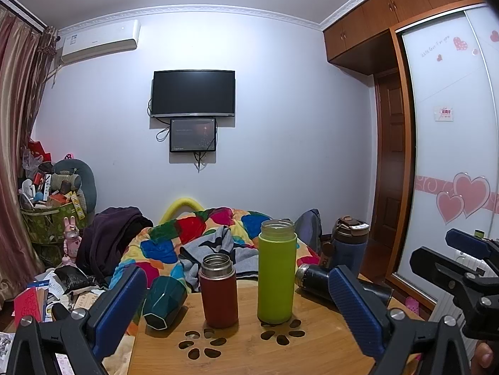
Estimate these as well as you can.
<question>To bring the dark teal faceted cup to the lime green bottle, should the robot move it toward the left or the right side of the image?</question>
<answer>right</answer>
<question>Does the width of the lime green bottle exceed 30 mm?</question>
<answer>yes</answer>
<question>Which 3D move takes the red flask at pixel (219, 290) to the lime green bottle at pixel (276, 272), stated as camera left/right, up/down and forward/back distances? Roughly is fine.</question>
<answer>right: 89 mm, then up: 27 mm, then forward: 5 mm</answer>
